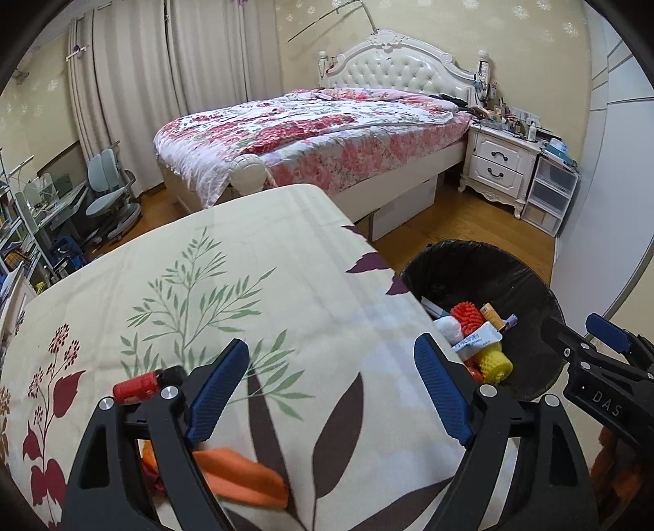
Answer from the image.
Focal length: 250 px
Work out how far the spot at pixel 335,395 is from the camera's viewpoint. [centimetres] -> About 16.0 cm.
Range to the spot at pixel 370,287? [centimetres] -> About 23.1 cm.
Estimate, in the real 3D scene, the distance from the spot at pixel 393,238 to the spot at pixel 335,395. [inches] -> About 48.8 in.
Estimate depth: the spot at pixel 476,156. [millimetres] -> About 1417 mm.
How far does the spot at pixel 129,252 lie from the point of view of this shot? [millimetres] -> About 303 mm.
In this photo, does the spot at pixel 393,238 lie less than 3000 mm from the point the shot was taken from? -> Yes.
